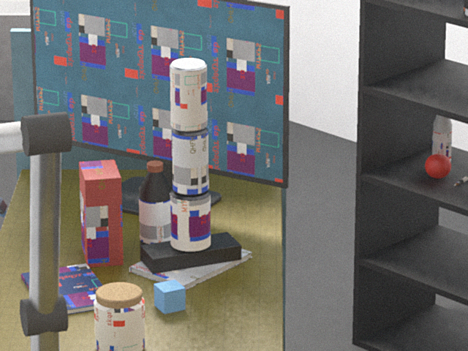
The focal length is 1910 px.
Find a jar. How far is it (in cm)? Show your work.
Location: (119, 317)
Endpoints: (94, 316), (144, 316)
Apparent span = 144 - 94 = 50 px
Actual span ~ 8.3 cm
Distance from the camera = focal length * actual span / apparent span = 1910 * 8.3 / 50 = 317.1 cm
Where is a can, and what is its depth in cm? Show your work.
Location: (190, 222)
Endpoints: (170, 221), (210, 221)
Apparent span = 210 - 170 = 40 px
Actual span ~ 7.3 cm
Distance from the camera = focal length * actual span / apparent span = 1910 * 7.3 / 40 = 348.6 cm
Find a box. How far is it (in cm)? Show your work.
Location: (101, 213)
Endpoints: (99, 160), (103, 266)
Apparent span = sqrt((103 - 99)**2 + (266 - 160)**2) = 106 px
Actual span ~ 19.9 cm
Distance from the camera = focal length * actual span / apparent span = 1910 * 19.9 / 106 = 358.6 cm
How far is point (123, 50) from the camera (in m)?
3.794
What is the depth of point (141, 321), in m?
3.213
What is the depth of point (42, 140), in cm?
271.4
